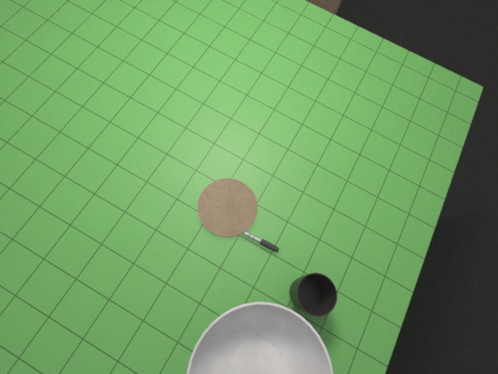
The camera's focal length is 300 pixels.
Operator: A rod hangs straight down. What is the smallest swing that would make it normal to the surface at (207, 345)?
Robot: approx. 61°
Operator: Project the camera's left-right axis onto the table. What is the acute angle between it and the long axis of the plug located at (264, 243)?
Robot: approx. 27°
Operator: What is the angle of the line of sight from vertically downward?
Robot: approx. 19°
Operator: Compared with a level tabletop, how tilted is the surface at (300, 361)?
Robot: approx. 45°
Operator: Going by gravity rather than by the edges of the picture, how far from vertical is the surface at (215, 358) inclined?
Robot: approx. 47°
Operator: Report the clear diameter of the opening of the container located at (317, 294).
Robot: approx. 5.3 cm
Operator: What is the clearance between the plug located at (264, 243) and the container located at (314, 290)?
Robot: approx. 4.9 cm
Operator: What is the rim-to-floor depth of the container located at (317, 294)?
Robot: approx. 6.1 cm
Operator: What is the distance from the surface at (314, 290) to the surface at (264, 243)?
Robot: approx. 10.4 cm
